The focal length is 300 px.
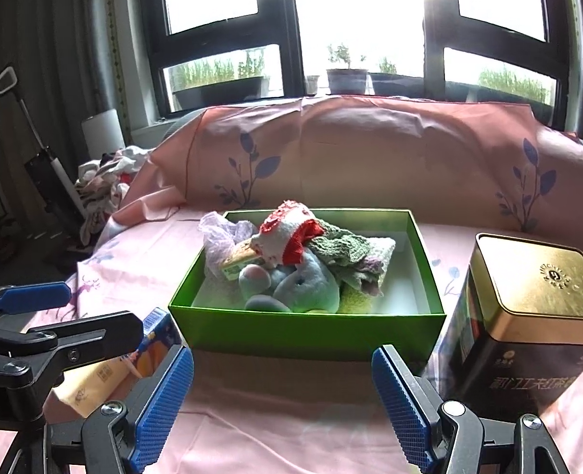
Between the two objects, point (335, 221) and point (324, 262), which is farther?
point (335, 221)

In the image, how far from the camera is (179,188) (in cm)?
66.0

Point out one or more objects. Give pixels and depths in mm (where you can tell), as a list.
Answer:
- blue carton (156, 340): 279 mm
- green box (310, 330): 261 mm
- grey-blue plush elephant (300, 286): 277 mm
- lilac mesh puff (218, 236)
- green knitted cloth (342, 246): 286 mm
- gold-lidded dark tin (530, 320): 132 mm

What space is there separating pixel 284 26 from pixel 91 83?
871 mm

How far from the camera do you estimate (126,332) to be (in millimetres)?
106

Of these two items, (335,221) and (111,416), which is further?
(335,221)

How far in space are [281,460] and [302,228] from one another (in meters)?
0.215

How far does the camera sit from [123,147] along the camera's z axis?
1.075 meters

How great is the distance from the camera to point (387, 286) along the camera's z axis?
371 mm

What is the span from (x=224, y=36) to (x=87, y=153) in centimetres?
85.3

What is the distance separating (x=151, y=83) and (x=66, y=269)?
100.0 cm

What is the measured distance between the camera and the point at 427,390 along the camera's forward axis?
0.078m

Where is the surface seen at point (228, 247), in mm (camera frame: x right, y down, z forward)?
(-77, 12, 356)

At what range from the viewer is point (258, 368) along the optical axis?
284 millimetres

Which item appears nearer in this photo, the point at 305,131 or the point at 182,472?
the point at 182,472

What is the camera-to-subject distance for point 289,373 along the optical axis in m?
0.276

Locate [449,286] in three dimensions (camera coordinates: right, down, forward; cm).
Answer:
(21.3, 6.1, 35.7)

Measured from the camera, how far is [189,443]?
21.0cm
